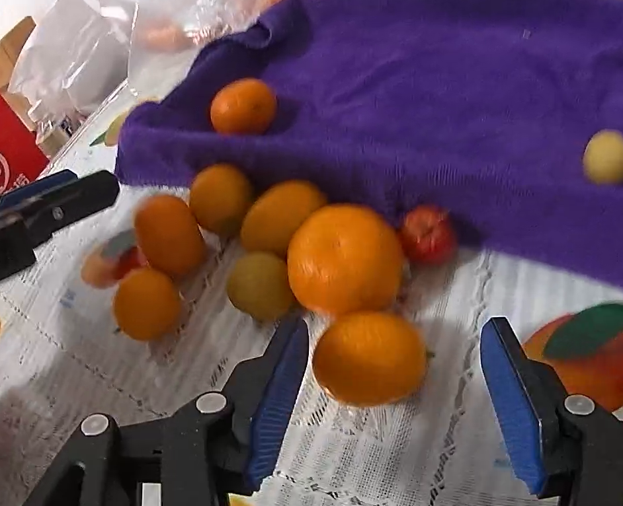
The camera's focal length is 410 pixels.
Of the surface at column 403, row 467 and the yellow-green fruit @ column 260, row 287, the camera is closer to the surface at column 403, row 467.
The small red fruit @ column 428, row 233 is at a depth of 14.3 cm.
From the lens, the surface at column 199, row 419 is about 7.7 cm away.
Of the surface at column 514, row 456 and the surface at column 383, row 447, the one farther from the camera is the surface at column 383, row 447.
